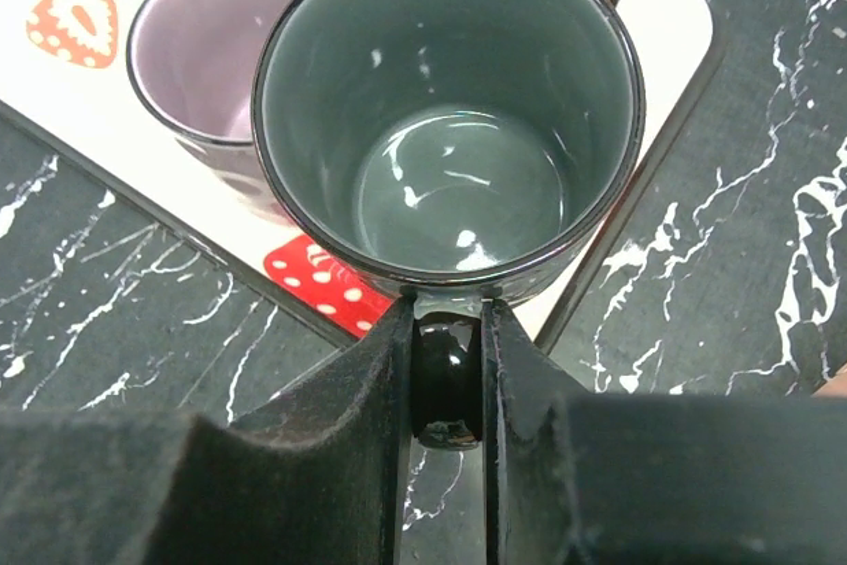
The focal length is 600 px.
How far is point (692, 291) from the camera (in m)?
0.279
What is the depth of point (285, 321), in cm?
26.5
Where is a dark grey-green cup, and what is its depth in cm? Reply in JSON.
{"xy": [447, 92], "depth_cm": 17.8}
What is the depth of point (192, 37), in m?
0.230
